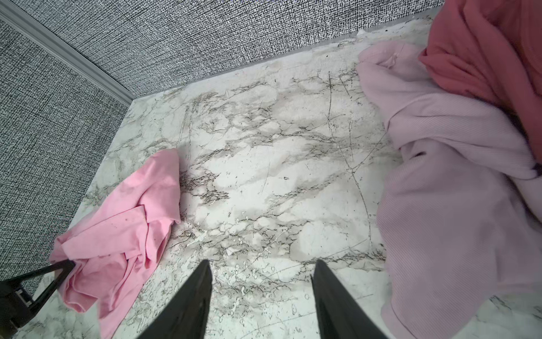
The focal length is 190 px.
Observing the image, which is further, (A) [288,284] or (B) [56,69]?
(B) [56,69]

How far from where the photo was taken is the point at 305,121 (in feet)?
1.12

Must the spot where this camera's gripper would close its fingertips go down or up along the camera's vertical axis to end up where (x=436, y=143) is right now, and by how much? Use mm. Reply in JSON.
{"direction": "up", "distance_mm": 68}

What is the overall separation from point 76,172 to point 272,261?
2.333 feet

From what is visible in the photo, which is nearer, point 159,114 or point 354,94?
point 354,94

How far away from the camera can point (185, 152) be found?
45.7 centimetres

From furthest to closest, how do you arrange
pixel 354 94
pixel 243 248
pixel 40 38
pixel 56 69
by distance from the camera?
pixel 56 69 > pixel 40 38 > pixel 354 94 > pixel 243 248

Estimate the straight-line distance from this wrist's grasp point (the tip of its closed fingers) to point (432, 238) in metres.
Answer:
0.17

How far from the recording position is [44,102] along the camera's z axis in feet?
1.82

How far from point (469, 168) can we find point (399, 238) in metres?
0.09

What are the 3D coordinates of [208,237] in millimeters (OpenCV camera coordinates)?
(-97, 123, 334)

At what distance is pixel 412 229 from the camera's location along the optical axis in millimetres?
179

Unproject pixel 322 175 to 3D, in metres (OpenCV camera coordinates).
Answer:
(0.091, 0.018, 0.289)

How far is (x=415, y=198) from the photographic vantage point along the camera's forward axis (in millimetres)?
186

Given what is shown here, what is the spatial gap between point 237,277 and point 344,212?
180 mm

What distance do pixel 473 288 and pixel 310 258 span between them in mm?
149

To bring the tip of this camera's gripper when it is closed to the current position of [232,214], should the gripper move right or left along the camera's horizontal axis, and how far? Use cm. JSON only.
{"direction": "left", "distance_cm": 5.2}

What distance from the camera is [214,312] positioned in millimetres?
278

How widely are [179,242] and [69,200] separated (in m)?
0.51

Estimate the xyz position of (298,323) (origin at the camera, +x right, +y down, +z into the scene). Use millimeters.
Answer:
(43, 183, 230)

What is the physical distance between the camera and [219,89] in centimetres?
50.0

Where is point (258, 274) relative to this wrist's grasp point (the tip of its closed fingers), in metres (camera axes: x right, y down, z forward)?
(-0.006, 0.100, 0.179)

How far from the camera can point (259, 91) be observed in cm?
42.9

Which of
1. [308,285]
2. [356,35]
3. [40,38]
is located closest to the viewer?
[308,285]

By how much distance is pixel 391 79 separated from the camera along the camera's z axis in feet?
0.85

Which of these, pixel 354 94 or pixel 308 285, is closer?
pixel 308 285

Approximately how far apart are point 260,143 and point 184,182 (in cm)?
19.0
